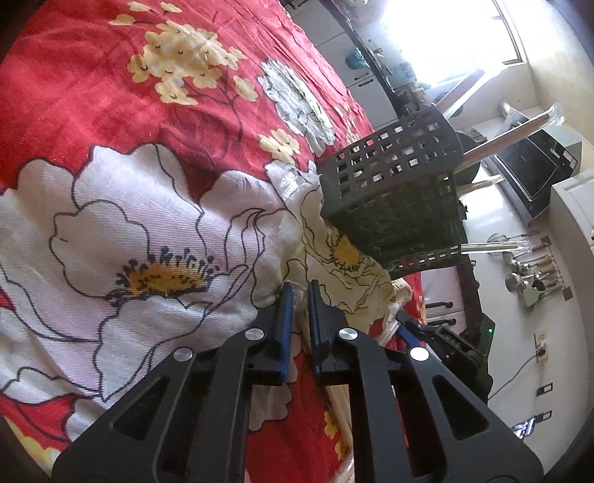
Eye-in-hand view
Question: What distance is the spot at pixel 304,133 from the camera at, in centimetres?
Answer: 18.7 centimetres.

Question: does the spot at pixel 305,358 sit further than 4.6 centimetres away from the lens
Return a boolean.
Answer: True

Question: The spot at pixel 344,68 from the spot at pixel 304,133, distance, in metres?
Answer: 1.701 metres.

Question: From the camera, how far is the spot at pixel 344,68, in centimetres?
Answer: 136.2 centimetres.

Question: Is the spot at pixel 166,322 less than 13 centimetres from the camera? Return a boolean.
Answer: True

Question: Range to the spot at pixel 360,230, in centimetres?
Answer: 18.3 centimetres.

